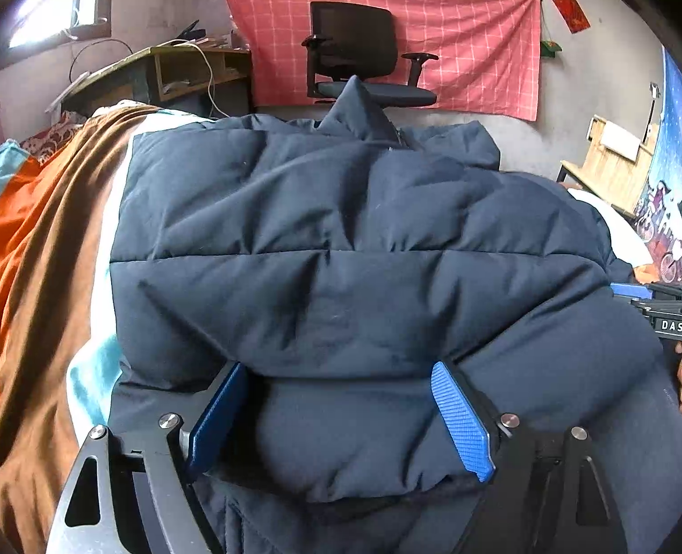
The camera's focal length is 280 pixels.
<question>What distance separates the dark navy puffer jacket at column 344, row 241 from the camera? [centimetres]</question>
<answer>The depth is 11.1 centimetres.</answer>
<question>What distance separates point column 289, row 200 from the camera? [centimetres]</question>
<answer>The camera is 11.4 centimetres from point column 289, row 200.</answer>
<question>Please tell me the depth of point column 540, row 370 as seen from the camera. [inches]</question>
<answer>Point column 540, row 370 sits about 3.6 inches away.</answer>
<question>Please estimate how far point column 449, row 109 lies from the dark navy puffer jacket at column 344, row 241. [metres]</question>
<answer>They're about 1.760 metres apart.</answer>
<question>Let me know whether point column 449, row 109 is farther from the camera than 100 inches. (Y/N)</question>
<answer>N</answer>
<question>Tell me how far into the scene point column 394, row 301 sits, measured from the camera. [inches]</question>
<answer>4.1 inches, roughly.</answer>
